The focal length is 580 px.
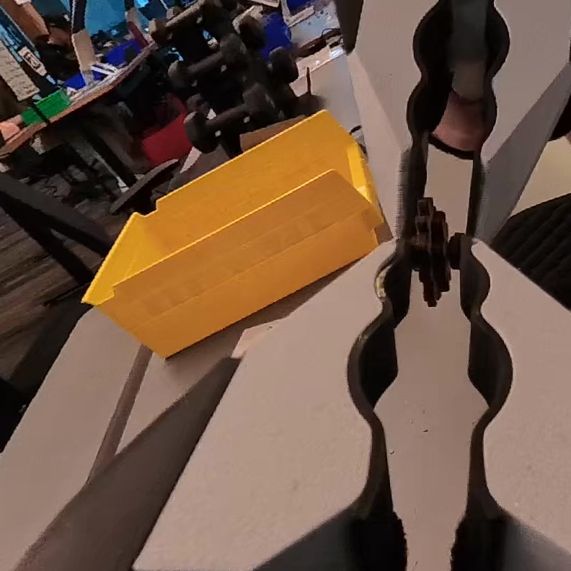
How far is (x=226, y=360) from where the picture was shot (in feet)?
0.334

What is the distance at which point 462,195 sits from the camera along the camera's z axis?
0.595 metres

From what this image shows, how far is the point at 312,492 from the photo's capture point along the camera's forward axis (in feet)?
0.244

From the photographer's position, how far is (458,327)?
1.418 ft

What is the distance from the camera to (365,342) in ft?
0.324

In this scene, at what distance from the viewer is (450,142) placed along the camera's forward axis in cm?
25.0

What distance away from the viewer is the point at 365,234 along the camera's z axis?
1.928 feet

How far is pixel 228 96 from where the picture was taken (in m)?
1.242

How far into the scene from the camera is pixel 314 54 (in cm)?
181.7
